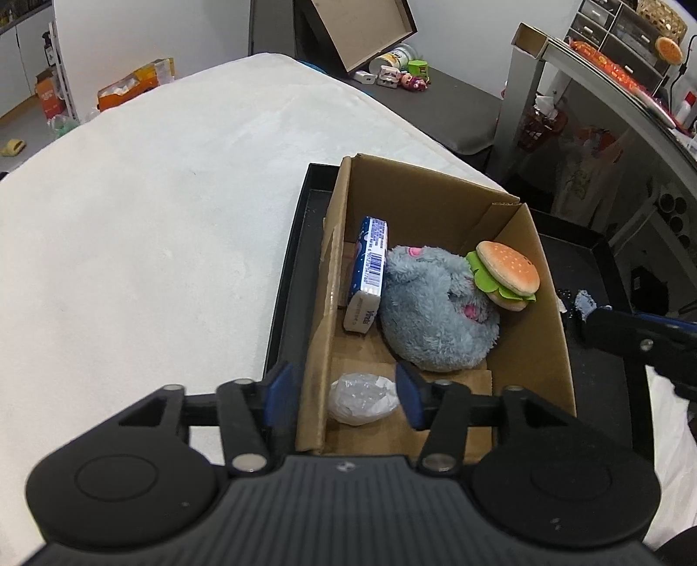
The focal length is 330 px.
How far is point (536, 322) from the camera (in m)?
0.199
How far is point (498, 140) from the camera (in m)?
0.530
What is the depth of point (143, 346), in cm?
22.3
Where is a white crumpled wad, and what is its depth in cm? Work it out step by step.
Pixel: (364, 397)
Endpoints: (363, 373), (363, 425)
Span in pixels = 425 − 373 = 52 px
True span ≈ 3.1 cm
Distance from the camera = focal length × true span ÷ span in pixels = 330 × 3.1 ÷ 52 = 19.7 cm
